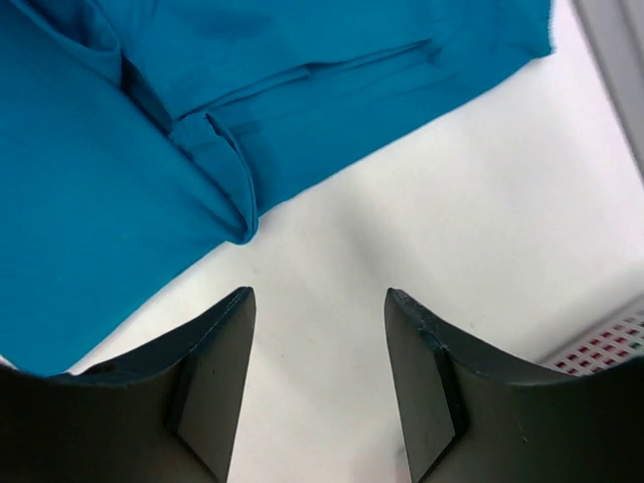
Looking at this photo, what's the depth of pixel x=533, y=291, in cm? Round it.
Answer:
31cm.
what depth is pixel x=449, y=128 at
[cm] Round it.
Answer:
26cm.
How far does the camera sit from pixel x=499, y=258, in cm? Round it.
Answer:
29cm.
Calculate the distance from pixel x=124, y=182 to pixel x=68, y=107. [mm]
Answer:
49mm.
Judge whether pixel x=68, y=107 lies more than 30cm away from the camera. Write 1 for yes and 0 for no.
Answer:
0
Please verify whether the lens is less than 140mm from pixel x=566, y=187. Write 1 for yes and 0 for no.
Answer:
0
